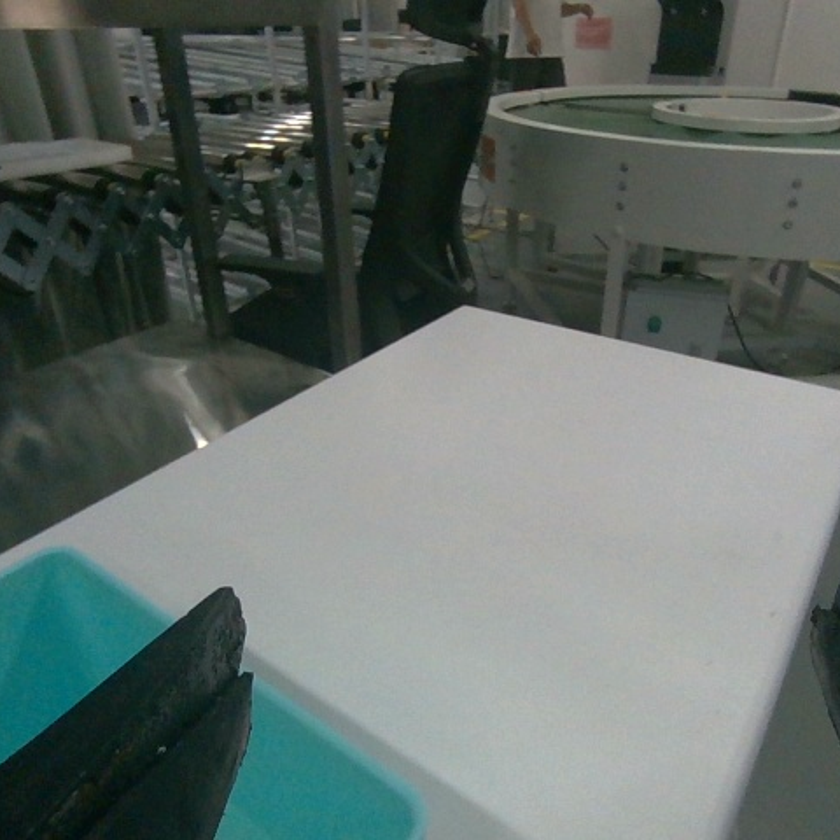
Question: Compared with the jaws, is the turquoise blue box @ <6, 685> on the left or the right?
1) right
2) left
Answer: 2

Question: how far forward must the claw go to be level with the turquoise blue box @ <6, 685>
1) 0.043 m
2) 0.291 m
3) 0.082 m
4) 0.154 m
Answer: 4

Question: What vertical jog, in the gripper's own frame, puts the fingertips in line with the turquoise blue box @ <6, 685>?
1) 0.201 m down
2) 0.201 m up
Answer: 1

